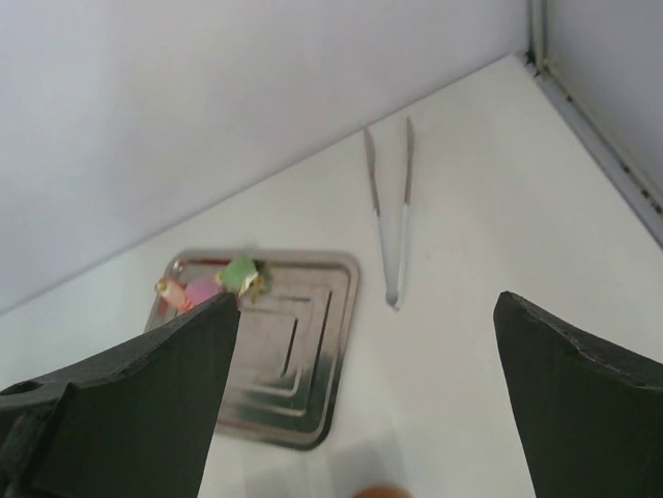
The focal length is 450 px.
Prompt: Report the depth value at the surface at column 75, row 155. Round it. Don't use digits.
Response: Sixty-six centimetres

Prompt: When you look at this photo, can you tell me which of the two, the surface at column 494, row 110 or the surface at column 239, row 230, is positioned farther away from the camera that took it?
Response: The surface at column 239, row 230

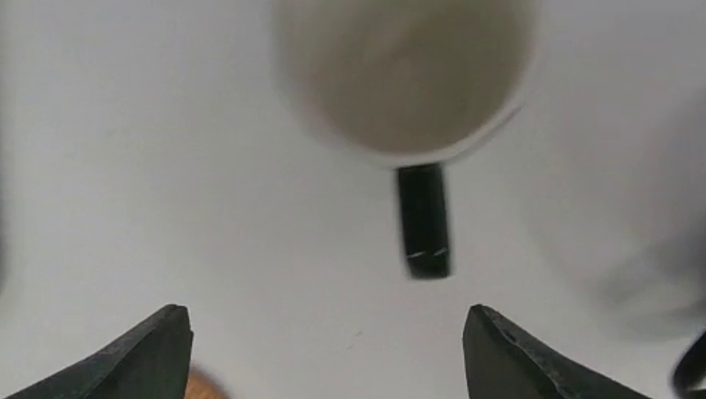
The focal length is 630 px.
Prompt: Report the depth value at the surface at column 663, row 347. Round it. Don't use digits.
Response: Twenty-seven centimetres

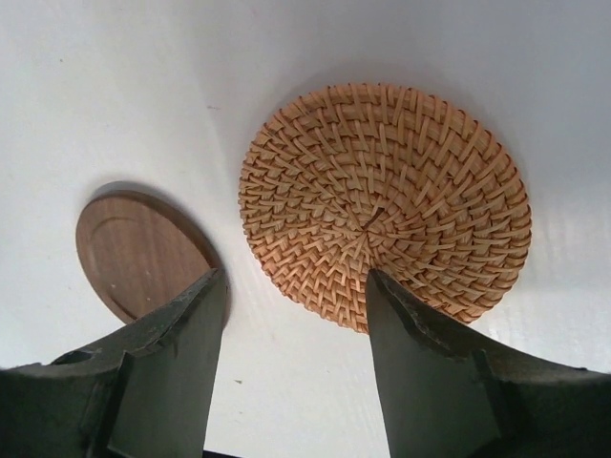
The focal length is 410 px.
Prompt: Report the depth value at the surface at column 589, row 292. Round it. Don't use digits.
Response: Thirteen centimetres

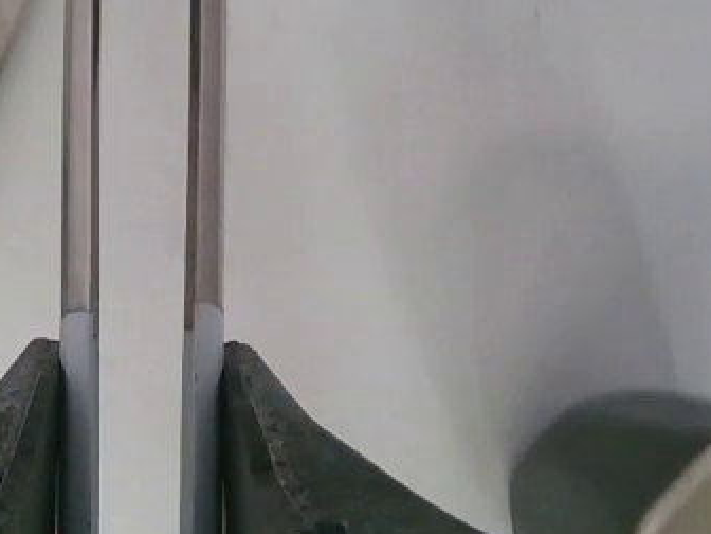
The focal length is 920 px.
Prompt: Report the depth value at the surface at column 140, row 208. Round it. Don't use digits.
Response: Thirty-one centimetres

